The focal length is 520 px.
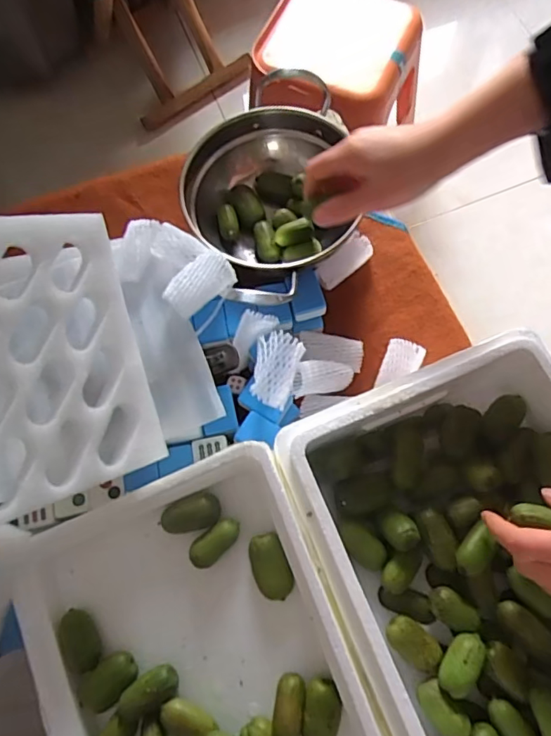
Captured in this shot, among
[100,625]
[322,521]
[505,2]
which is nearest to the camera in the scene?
[322,521]

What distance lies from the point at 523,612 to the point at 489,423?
0.480 feet

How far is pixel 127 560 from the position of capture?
428 millimetres

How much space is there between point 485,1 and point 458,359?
1600 millimetres

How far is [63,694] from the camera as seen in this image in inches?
15.83

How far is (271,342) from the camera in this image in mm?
441

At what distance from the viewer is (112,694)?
400 mm

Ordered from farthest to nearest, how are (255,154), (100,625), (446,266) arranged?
(446,266)
(255,154)
(100,625)

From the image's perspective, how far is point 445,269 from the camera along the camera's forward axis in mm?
1161

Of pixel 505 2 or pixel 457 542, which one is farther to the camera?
pixel 505 2

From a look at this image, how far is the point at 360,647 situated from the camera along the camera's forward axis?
0.355 m

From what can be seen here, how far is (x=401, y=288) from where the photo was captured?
0.543 metres

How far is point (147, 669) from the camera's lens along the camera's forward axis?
403mm

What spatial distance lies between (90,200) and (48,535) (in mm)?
361

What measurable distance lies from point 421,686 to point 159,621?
20.5 cm

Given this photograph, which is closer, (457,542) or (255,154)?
(457,542)

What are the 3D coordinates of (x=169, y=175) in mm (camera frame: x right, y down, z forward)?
(-121, -219, 594)

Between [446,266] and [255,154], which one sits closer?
[255,154]

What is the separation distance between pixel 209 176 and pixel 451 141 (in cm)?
26.7

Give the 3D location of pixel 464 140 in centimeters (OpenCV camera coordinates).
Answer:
(13.7, -16.5, 37.7)

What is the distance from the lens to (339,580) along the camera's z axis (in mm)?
367

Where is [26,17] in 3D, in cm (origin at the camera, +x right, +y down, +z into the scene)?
(-50.5, -70.8, 105.5)

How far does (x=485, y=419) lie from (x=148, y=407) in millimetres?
279
